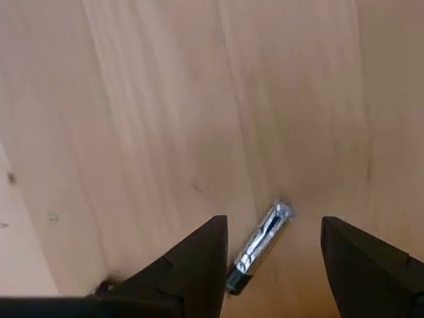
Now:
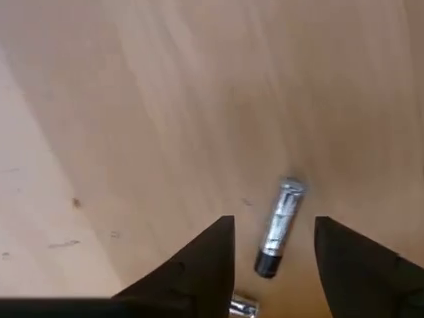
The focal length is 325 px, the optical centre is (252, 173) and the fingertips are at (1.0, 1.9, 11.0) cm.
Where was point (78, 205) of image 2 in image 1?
[14, 182]
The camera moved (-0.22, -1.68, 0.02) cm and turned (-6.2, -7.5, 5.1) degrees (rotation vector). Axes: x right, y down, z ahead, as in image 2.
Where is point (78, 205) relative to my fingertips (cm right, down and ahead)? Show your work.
Same point in image 1: (14, 182)
Lens distortion: small
With the camera's turn undone = (14, 182) rotated by (6.2, 7.5, -5.1) degrees = (74, 165)
Disparity in y = 165 - 205 = -40 px
Pixels from centre = 165 - 173 = -8 px
Depth = (focal length × move down - pixels from centre × move ahead) / disparity = (325 × (-1.68) - (-8) × 0.02) / (-40) = (-546 - (-0.16)) / (-40) = -545.84 / (-40) = 13.6 cm
Right of the camera = (x - centre x) × depth / focal length = (78 - 252) × 13.6 / 325 = -7.3 cm
Down from the camera = (y - centre y) × depth / focal length = (205 - 173) × 13.6 / 325 = 1.3 cm
From the fingertips = (right, down, depth) - fingertips = (-7.3, 1.3, 13.6) - (1.0, 1.9, 11.0) = (-8.3, -0.6, 2.6) cm
Would closing now pinch that exact spot? no
